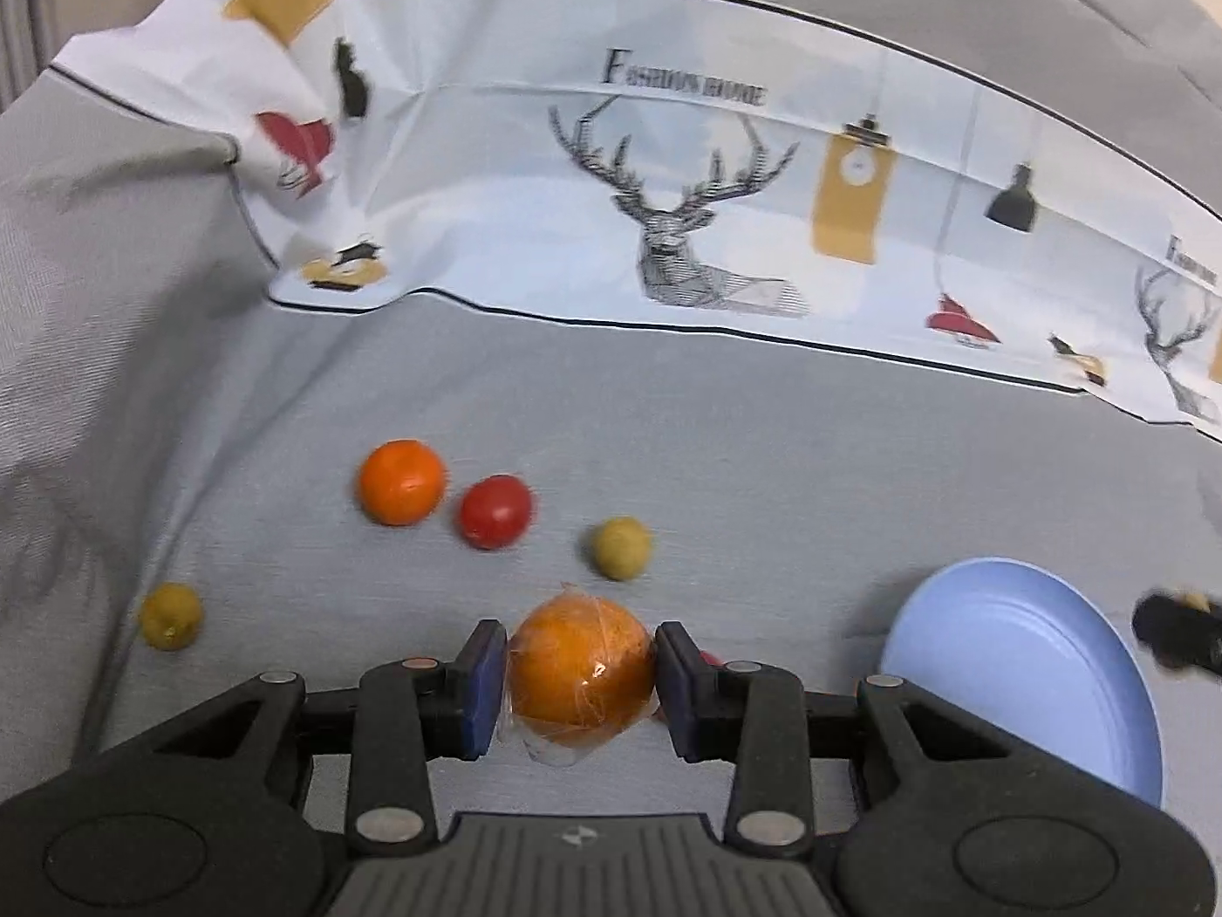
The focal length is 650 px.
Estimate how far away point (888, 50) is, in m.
0.389
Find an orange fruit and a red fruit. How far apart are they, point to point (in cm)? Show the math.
Orange fruit: at (400, 484), depth ≈ 26.9 cm
Red fruit: at (497, 508), depth ≈ 27.3 cm
Gap across the image ≈ 4.3 cm
Depth gap = 27.3 - 26.9 = 0.4 cm
Distance = √(gap across the image² + depth gap²) = √(4.3² + 0.4²) = 4.3 cm
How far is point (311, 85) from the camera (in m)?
0.315
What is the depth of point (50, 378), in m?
0.159
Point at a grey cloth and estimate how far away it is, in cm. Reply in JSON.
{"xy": [114, 418], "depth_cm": 20.0}
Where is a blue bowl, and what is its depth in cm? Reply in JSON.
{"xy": [1001, 638], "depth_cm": 28.4}
